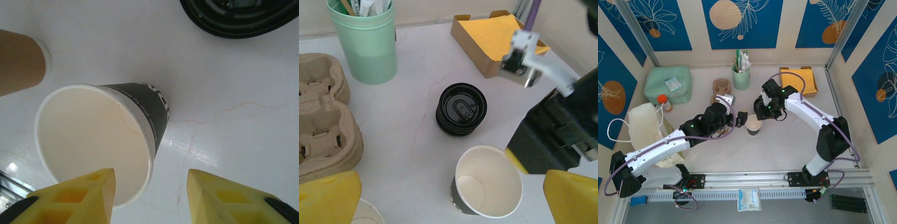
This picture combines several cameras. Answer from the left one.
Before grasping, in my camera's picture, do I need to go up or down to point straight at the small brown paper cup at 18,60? up
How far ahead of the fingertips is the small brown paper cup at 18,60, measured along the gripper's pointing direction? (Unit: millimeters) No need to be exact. 128
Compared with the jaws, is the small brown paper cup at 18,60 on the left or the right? left
